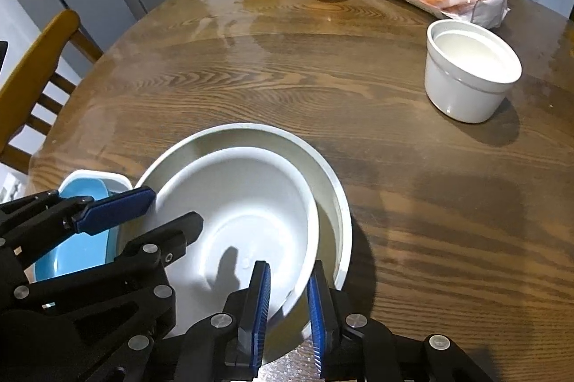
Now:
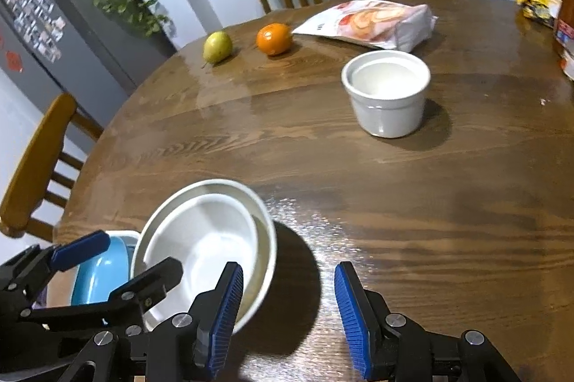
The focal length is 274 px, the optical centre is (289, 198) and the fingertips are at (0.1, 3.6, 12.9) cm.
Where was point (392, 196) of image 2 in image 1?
[456, 189]
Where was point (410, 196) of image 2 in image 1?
[476, 194]
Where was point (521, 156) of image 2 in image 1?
out of view
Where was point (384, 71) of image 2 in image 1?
[464, 45]
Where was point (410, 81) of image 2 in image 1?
[492, 64]
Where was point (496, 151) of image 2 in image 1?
[556, 168]
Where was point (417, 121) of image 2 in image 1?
[491, 111]
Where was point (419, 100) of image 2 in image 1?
[506, 90]
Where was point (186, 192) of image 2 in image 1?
[207, 134]
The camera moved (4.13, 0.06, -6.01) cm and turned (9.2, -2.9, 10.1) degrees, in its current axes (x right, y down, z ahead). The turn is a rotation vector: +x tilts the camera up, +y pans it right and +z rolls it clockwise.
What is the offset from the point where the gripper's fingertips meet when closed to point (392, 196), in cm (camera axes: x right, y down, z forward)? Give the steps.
Same point in image 1: (456, 189)
Lens distortion: too large to triangulate
Estimated depth ≈ 23.0 cm
Right of the camera ≈ 9.1 cm
Down from the camera ≈ -0.2 cm
Offset = (right, down, depth) − fingertips = (9.1, -0.2, 23.0) − (0.1, 3.6, 12.9) = (9.0, -3.8, 10.1) cm
Would closing now pinch that exact spot? no
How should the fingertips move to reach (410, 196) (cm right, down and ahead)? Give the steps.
Same point in image 1: (476, 194)
Lens distortion: too large to triangulate
Estimated depth ≈ 22.4 cm
Right of the camera ≈ 10.6 cm
Down from the camera ≈ -0.2 cm
Offset = (right, down, depth) − fingertips = (10.6, -0.2, 22.4) − (0.1, 3.6, 12.9) = (10.5, -3.8, 9.5) cm
Would closing now pinch that exact spot? no
